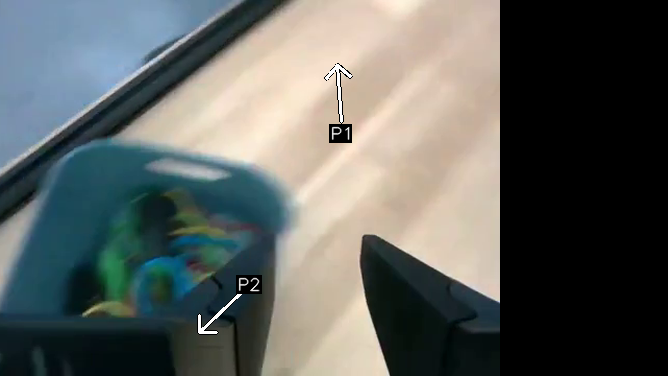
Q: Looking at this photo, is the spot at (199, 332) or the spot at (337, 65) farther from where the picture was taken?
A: the spot at (337, 65)
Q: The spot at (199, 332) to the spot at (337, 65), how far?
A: 33.2 cm
